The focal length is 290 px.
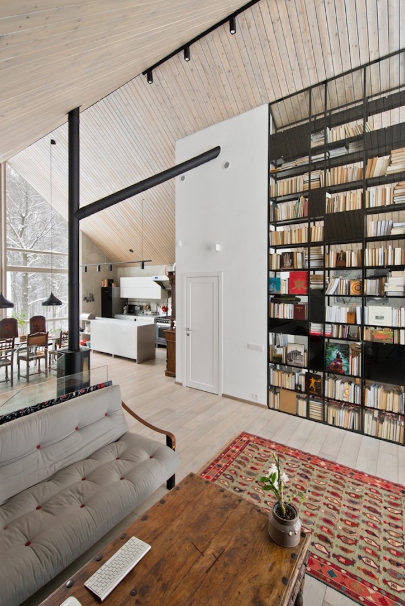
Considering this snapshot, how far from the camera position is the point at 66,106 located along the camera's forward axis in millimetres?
3782

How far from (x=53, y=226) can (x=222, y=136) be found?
709 centimetres

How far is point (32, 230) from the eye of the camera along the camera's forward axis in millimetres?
8895

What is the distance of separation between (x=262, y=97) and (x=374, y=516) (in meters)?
5.19

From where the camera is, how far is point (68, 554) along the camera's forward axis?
1643 millimetres

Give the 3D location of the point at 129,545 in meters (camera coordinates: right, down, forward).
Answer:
(-0.36, 1.21, 1.49)

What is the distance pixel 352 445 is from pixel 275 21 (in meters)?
5.28

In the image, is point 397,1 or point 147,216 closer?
point 397,1

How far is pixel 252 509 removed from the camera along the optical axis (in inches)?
70.0

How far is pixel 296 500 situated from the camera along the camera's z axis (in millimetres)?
2470

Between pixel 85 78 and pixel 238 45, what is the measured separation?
7.54 feet

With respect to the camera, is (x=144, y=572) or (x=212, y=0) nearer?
(x=144, y=572)

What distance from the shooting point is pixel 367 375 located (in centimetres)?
362

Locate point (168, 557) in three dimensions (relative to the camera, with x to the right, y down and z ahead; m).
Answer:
(-0.17, 1.24, 1.45)

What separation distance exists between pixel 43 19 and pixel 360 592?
369 cm

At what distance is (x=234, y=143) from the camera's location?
4594 millimetres

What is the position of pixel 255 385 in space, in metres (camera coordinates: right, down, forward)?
(0.82, 1.27, 4.51)

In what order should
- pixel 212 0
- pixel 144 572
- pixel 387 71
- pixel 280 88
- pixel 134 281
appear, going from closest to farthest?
1. pixel 144 572
2. pixel 212 0
3. pixel 387 71
4. pixel 280 88
5. pixel 134 281

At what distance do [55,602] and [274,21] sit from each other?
5511 millimetres

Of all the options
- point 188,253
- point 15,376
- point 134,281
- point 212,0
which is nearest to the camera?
point 212,0

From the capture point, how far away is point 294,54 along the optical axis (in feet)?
12.0

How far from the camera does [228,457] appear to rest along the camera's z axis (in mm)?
3110

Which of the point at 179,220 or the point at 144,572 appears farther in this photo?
the point at 179,220
